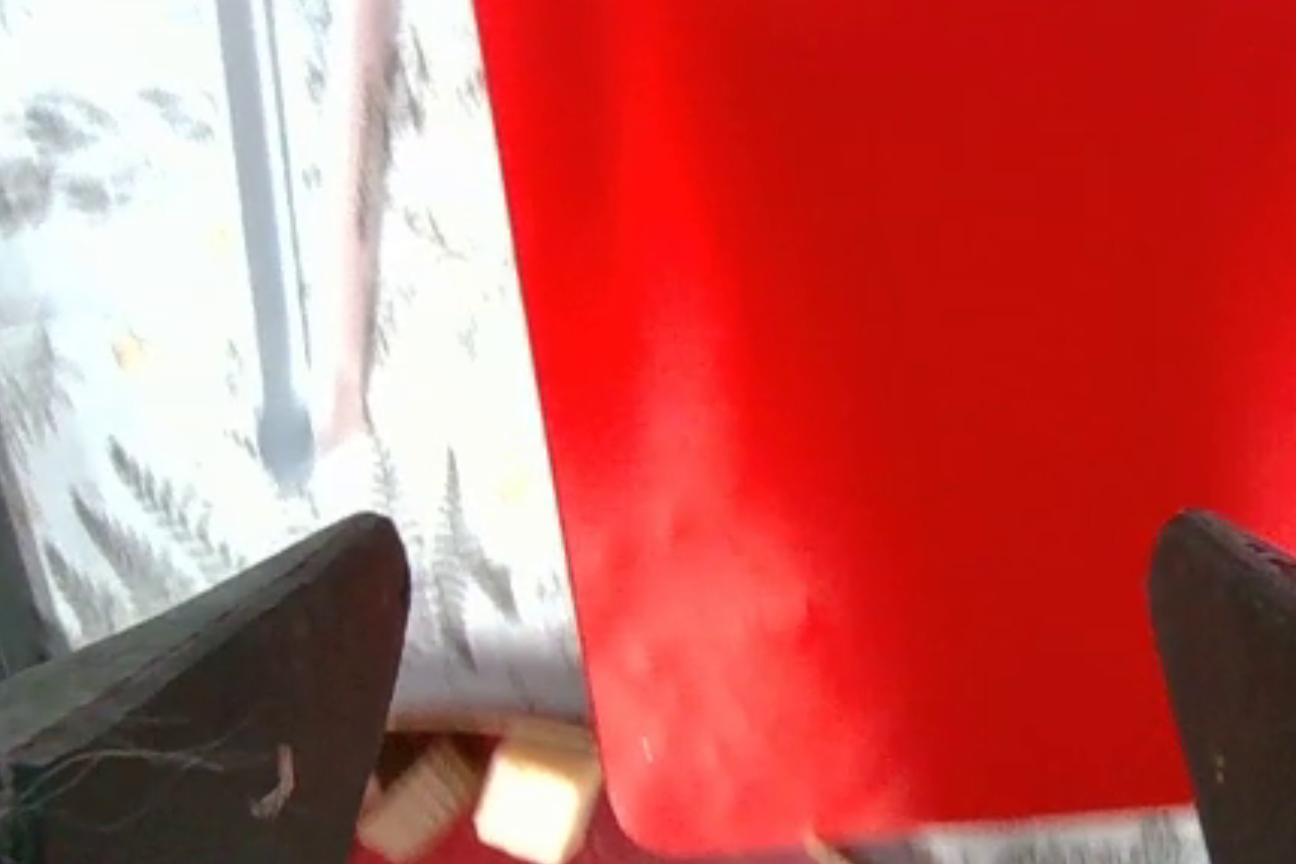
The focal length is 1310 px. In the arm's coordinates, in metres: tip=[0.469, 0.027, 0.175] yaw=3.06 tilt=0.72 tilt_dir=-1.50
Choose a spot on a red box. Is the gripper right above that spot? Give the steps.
Red box: at (1034, 182)
Where the gripper would land: (851, 390)
Gap right in the picture ≈ 0.033 m
Gap up in the picture ≈ 0.038 m
Picture right, in the arm's axes = (cos(yaw), sin(yaw)) = (cos(3.06), sin(3.06)) = (-0.997, 0.082)
Picture up, in the arm's axes = (-sin(yaw), cos(yaw)) = (-0.082, -0.997)
Move = gap right * picture right + gap up * picture up = 0.033 * (-0.997, 0.082) + 0.038 * (-0.082, -0.997) = (-0.036, -0.035) m
Goal = tip + move = (0.469, 0.027) + (-0.036, -0.035) = (0.433, -0.008) m
Length of the move = sqrt((-0.036)^2 + (-0.035)^2) = 0.050 m
Lined up (within 0.02 m)? 0.050 >= 0.02, so no
